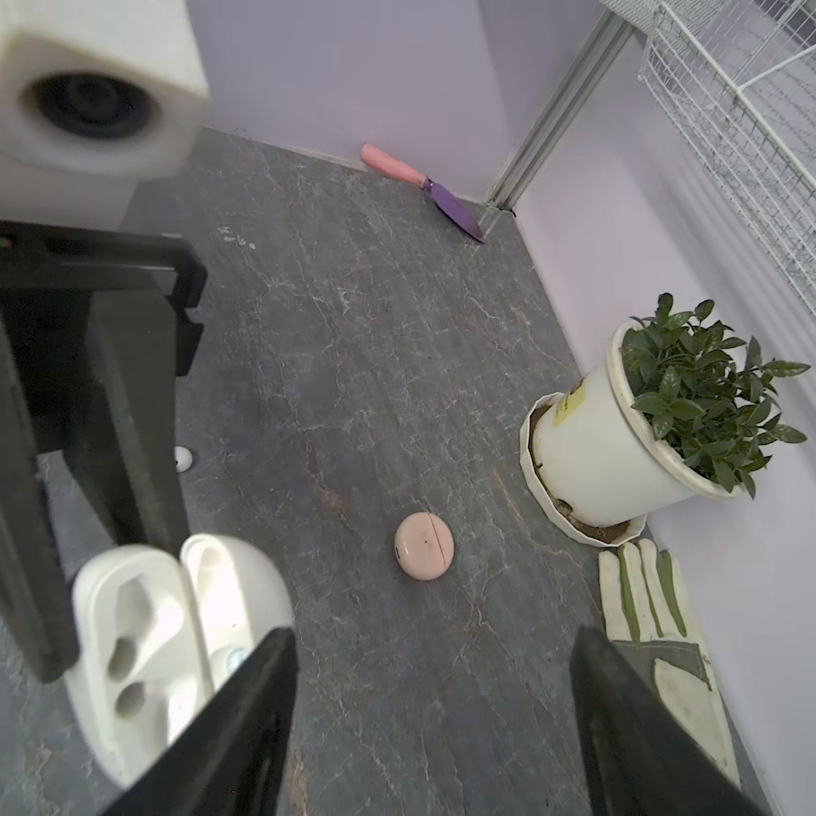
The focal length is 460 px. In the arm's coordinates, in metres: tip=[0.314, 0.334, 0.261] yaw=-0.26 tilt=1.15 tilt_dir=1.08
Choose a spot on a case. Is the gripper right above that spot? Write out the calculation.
Case: at (141, 650)
Where the gripper would land: (240, 714)
Gap right in the picture ≈ -0.053 m
Gap up in the picture ≈ 0.002 m
Picture right, in the arm's axes = (cos(yaw), sin(yaw)) = (cos(-0.26), sin(-0.26)) = (0.966, -0.257)
Picture up, in the arm's axes = (-sin(yaw), cos(yaw)) = (0.257, 0.966)
Move = gap right · picture right + gap up · picture up = -0.053 · (0.966, -0.257) + 0.002 · (0.257, 0.966) = (-0.051, 0.016) m
Target = tip + move = (0.314, 0.334) + (-0.051, 0.016) = (0.263, 0.350) m
Distance to move = √((-0.051)² + 0.016²) = 0.053 m
Lined up (within 0.02 m)? 0.053 ≥ 0.02, so no
